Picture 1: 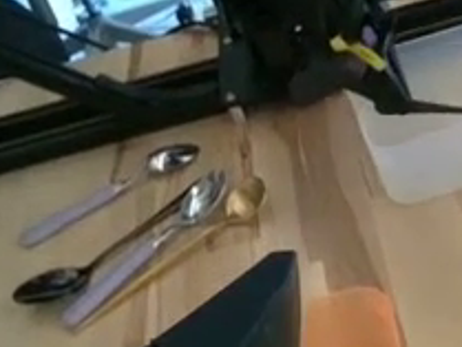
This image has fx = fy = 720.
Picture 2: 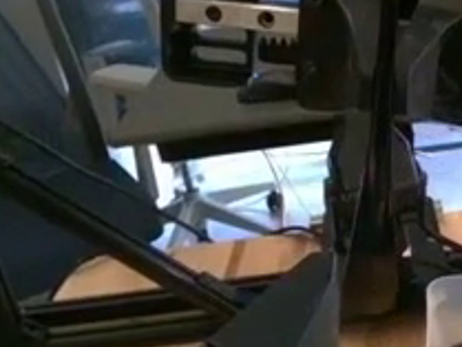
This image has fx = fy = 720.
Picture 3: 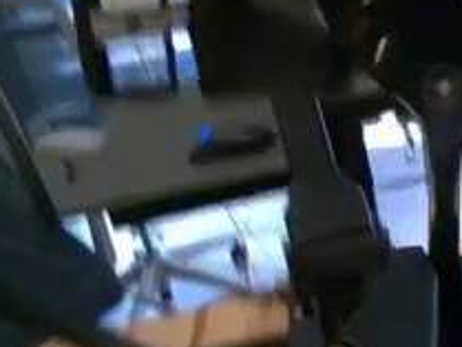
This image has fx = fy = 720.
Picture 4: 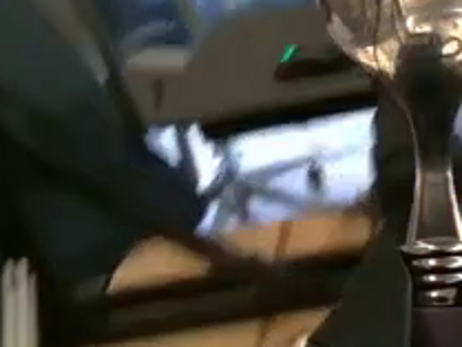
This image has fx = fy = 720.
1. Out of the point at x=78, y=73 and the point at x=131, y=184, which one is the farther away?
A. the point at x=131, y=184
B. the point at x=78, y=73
B. the point at x=78, y=73
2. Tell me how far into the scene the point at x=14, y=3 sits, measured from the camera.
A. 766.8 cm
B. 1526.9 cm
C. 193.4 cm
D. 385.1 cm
C. 193.4 cm
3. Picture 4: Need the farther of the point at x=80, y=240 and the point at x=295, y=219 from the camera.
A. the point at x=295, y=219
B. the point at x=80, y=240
A. the point at x=295, y=219
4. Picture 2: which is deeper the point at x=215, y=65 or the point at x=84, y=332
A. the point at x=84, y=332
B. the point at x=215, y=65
A. the point at x=84, y=332
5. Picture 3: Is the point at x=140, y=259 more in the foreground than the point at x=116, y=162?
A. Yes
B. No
B. No
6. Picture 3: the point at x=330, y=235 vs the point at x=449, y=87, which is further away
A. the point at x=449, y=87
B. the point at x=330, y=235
B. the point at x=330, y=235
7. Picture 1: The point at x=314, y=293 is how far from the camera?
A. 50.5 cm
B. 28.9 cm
A. 50.5 cm
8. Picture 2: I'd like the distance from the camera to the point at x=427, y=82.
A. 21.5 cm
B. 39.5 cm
A. 21.5 cm
